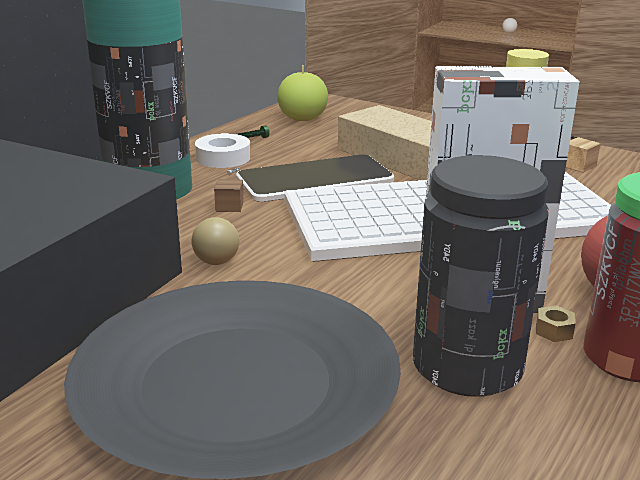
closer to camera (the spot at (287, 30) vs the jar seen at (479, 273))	the jar seen at (479, 273)
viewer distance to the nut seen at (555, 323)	55.4 cm
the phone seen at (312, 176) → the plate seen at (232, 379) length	35.1 cm
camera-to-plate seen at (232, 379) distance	50.7 cm
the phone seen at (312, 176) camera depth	81.8 cm
